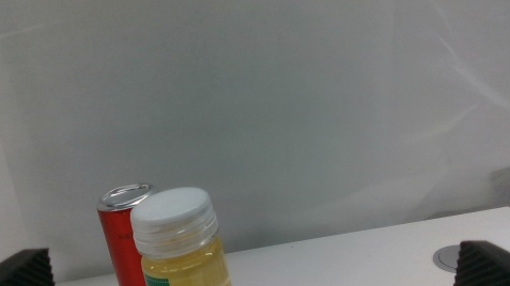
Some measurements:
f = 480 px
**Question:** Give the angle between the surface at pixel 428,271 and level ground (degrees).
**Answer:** 0°

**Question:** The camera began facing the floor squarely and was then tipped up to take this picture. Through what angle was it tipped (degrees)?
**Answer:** 77°

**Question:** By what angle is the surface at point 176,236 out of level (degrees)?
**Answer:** 73°

